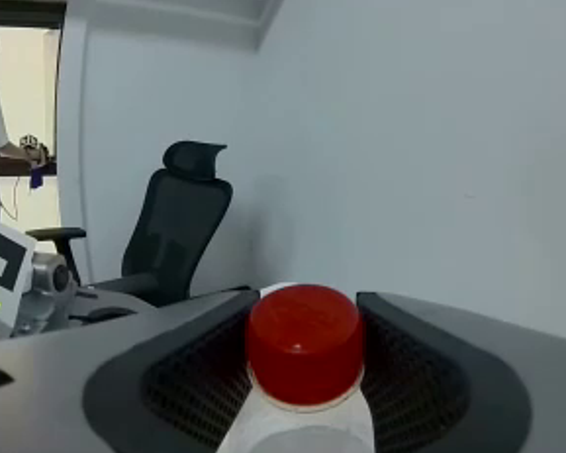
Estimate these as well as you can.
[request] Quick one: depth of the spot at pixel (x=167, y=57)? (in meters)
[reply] 1.27 m.
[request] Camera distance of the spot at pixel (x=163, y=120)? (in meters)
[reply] Its depth is about 1.39 m.
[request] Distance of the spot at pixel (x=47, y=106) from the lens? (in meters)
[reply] It's about 1.32 m away.
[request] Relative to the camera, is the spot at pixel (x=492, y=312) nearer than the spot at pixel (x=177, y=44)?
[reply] yes
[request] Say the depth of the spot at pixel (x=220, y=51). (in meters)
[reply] Somewhere near 1.37 m.
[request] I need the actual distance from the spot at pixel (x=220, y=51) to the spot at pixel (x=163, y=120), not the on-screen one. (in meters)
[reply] They're about 0.47 m apart.
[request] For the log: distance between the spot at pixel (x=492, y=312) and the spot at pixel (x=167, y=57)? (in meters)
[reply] Just about 1.64 m.
